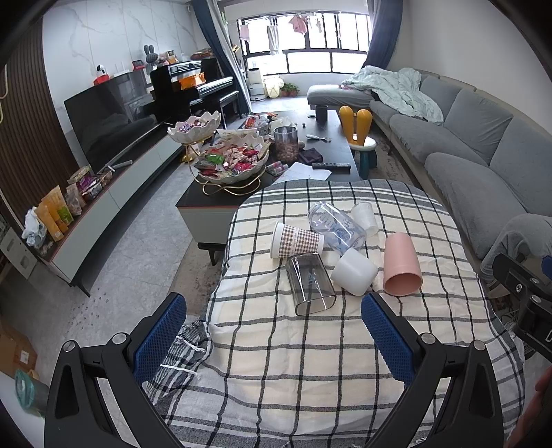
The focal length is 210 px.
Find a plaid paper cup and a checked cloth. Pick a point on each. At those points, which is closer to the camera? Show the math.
Plaid paper cup: at (290, 240), depth ≈ 37.4 cm
Checked cloth: at (278, 378), depth ≈ 26.2 cm
Compare the depths: 26.2 < 37.4
Closer to the camera: checked cloth
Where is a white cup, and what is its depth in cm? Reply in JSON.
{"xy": [353, 273], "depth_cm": 31.8}
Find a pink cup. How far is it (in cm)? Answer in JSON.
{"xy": [403, 279], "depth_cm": 32.6}
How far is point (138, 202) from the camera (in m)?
1.582
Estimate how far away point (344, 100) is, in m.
1.948
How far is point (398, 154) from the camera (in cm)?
159.3
